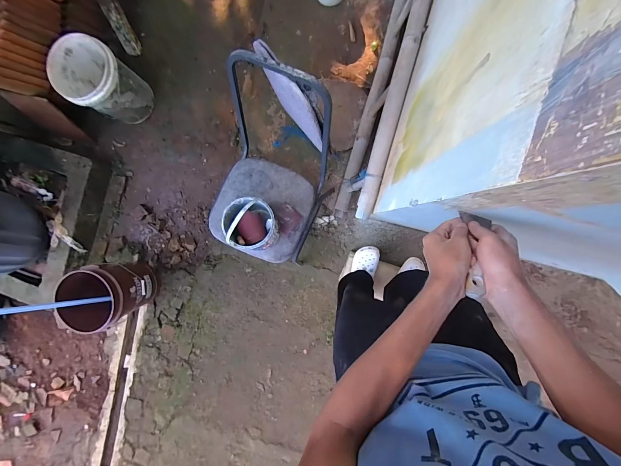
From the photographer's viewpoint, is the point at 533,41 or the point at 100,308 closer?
the point at 533,41

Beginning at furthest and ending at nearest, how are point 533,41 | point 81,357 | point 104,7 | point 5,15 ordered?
point 81,357, point 104,7, point 5,15, point 533,41

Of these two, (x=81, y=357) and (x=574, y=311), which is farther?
(x=81, y=357)

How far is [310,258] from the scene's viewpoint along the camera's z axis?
1.609 meters

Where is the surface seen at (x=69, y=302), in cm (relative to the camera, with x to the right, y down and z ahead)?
(-118.3, 34.0, 138.8)

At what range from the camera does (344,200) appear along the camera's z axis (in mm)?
1471

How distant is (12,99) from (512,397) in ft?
7.104

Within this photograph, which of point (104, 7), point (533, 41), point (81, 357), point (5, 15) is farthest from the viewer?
point (81, 357)

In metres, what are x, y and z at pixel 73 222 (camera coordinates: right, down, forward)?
(-1.325, -0.058, 1.579)

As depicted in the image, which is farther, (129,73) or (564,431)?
(129,73)

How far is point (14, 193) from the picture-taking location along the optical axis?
1.596 meters

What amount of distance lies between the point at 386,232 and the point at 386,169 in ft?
1.704

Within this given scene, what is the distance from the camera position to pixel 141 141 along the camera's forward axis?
1659 mm

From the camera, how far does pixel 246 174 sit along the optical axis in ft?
3.979

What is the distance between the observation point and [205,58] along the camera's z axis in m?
1.602

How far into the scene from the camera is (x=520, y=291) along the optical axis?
371 millimetres

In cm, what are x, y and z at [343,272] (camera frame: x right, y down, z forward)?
(16.7, 19.9, 143.3)

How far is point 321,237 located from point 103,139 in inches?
54.21

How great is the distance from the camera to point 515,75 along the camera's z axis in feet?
1.053

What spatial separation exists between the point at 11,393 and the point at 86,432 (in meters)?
0.561

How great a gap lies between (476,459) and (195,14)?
6.971 feet

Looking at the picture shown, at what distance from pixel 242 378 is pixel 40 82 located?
183.6cm

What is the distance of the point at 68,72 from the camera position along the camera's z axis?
137.4 cm
